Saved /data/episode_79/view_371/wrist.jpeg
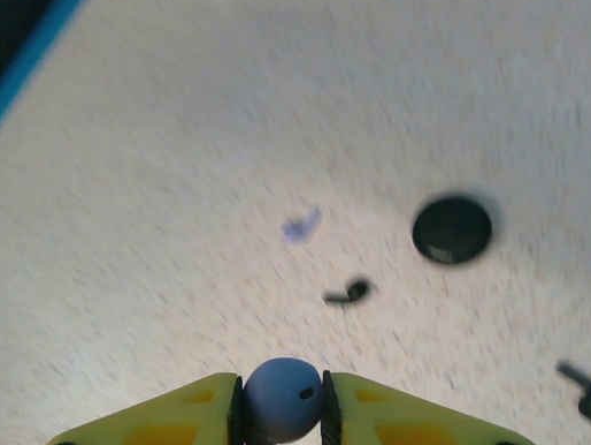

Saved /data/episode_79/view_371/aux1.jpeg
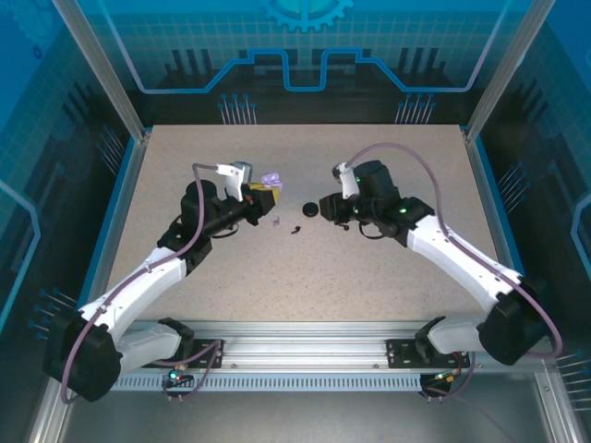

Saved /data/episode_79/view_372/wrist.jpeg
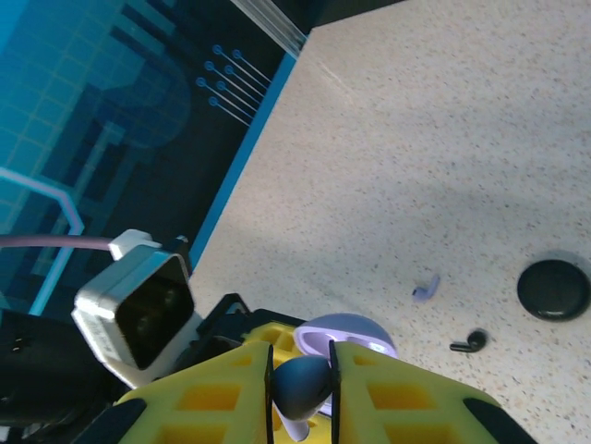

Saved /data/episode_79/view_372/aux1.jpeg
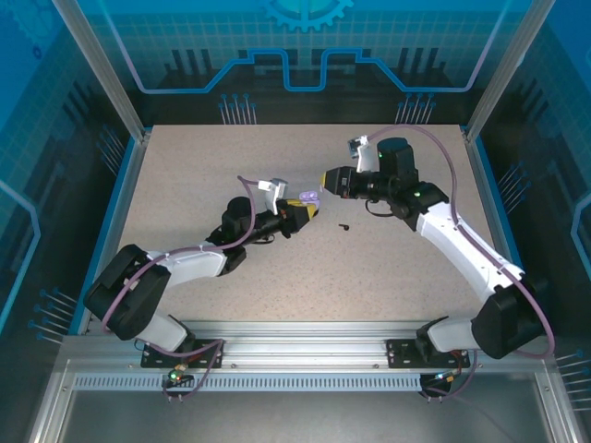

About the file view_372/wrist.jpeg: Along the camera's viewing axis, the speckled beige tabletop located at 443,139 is 42.0 centimeters out.
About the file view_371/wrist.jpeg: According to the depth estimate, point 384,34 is 38.9 centimeters from the camera.
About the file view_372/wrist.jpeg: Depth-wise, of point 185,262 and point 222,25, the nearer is point 185,262.
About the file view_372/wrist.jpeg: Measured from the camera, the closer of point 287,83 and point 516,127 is point 516,127.
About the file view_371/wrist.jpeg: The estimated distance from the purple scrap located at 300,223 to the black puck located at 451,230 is 11.3 centimeters.
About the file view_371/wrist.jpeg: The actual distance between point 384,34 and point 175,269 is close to 26.8 centimeters.
